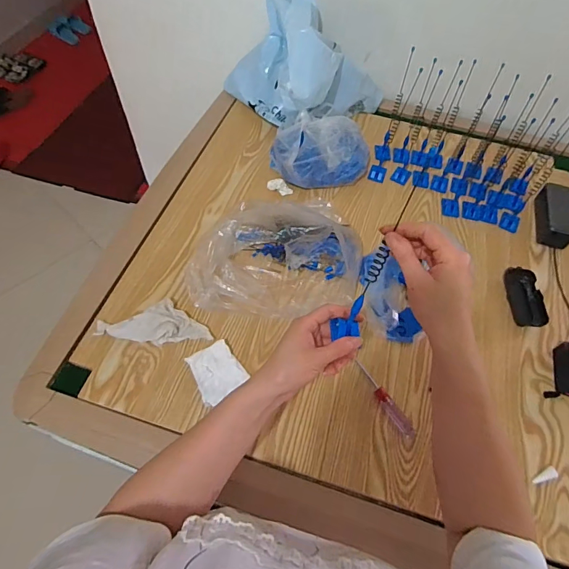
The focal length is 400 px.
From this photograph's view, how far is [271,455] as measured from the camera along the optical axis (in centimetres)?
57.6

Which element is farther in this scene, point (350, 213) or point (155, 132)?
point (155, 132)

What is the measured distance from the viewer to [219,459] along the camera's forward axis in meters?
0.44

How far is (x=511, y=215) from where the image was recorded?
2.614 ft

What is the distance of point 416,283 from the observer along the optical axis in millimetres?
360

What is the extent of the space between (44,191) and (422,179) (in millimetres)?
1845

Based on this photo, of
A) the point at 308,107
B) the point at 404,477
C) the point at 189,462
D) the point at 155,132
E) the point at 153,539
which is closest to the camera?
the point at 153,539

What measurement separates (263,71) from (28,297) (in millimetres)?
1494

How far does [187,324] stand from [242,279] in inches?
4.53

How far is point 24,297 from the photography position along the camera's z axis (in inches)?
70.64

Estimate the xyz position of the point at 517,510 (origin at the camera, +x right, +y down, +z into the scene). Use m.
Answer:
(0.214, 0.205, 0.377)

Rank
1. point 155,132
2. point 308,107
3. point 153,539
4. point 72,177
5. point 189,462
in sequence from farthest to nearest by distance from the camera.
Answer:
point 72,177 > point 155,132 > point 308,107 > point 189,462 > point 153,539

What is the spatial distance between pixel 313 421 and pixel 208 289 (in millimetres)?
254

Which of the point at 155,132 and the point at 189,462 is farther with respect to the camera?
the point at 155,132

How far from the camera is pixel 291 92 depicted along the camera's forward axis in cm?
72.6

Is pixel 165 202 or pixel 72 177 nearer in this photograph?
pixel 165 202

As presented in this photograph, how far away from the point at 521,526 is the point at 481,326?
36.3 cm

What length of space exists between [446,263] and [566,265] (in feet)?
1.83

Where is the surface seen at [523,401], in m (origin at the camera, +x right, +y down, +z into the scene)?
(0.370, 0.179, 0.626)

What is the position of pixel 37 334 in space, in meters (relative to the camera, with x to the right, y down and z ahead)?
(-1.080, 0.215, 1.828)

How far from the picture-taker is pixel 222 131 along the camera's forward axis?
914mm

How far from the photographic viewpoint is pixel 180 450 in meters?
0.44

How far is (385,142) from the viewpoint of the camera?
88.4cm
